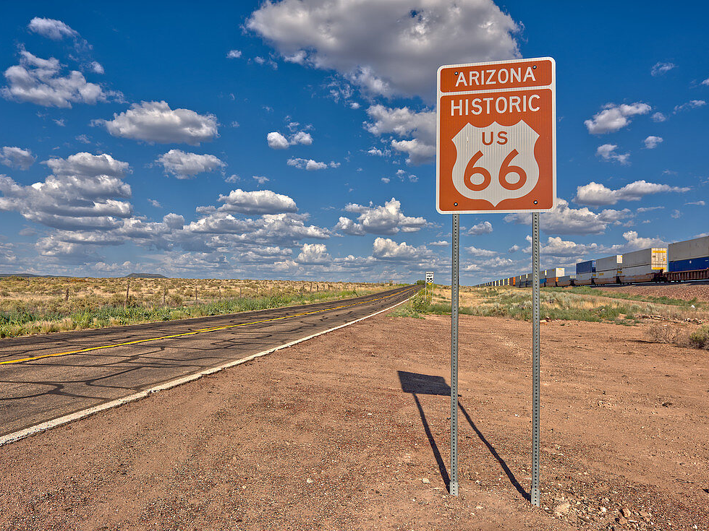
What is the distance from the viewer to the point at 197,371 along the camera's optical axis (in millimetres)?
8335

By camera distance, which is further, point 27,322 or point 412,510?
point 27,322

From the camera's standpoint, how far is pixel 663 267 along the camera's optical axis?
2179 inches

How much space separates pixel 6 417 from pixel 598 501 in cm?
709

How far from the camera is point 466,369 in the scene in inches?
362

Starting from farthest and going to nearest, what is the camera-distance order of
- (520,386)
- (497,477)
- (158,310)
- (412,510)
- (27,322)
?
(158,310)
(27,322)
(520,386)
(497,477)
(412,510)

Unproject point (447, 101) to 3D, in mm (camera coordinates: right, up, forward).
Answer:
(887, 1557, 3828)

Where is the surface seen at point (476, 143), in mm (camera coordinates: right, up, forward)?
(1135, 1134, 3731)

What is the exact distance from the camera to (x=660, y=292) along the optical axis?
4201 cm

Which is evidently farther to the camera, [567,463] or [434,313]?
[434,313]

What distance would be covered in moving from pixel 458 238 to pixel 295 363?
6587mm

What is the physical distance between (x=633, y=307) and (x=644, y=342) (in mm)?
15181

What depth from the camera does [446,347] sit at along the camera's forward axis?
41.5ft

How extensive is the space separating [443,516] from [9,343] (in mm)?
15265

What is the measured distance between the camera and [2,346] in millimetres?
12504

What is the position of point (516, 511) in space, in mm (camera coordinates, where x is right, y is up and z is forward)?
(1313, -1994, 3244)

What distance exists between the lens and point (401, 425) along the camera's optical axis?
5.28m

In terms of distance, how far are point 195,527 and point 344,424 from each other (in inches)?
96.6

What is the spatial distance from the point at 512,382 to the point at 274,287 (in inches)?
2958

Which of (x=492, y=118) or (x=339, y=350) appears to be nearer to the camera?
(x=492, y=118)

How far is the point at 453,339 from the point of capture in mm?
3608

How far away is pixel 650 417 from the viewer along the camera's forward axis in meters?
5.68

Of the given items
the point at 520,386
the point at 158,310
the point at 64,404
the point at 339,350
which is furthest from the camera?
the point at 158,310
